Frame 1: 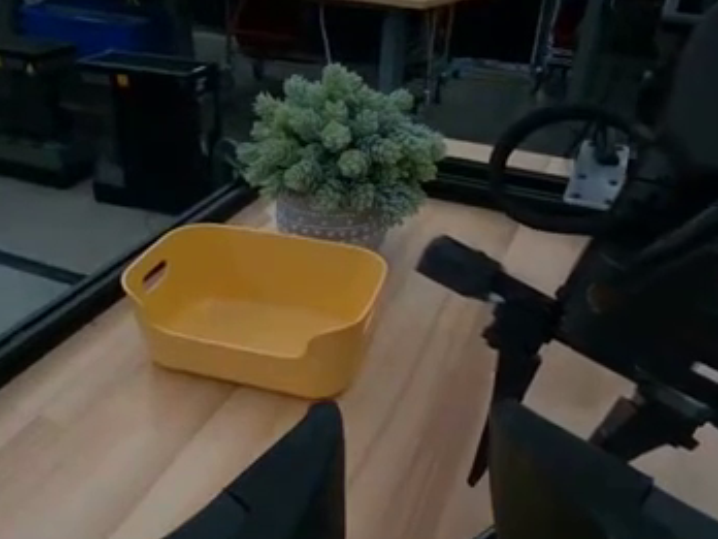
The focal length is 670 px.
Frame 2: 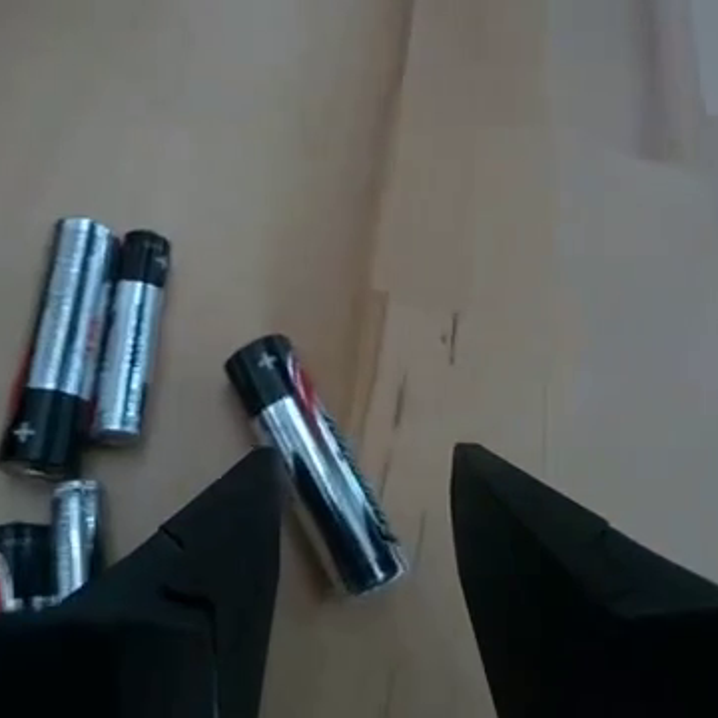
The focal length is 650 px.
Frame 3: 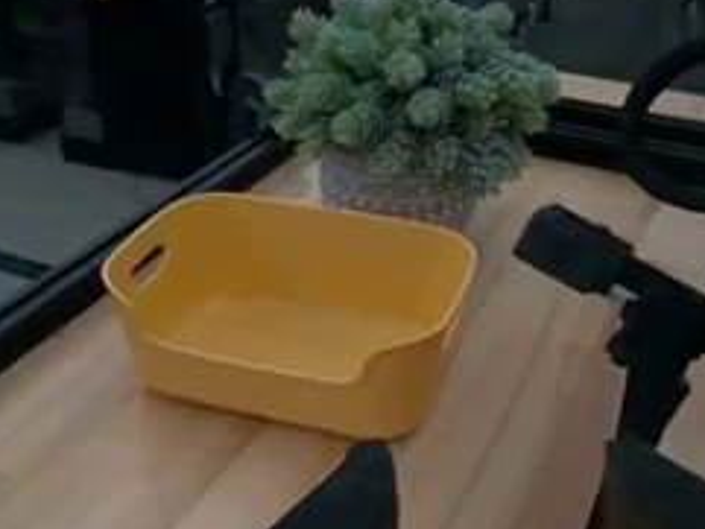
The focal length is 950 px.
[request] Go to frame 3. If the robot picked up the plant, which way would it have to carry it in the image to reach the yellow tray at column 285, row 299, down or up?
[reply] Down
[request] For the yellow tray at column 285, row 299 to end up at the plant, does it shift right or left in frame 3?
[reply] Right
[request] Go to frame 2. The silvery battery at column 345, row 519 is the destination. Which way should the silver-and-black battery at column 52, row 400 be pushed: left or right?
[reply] Right
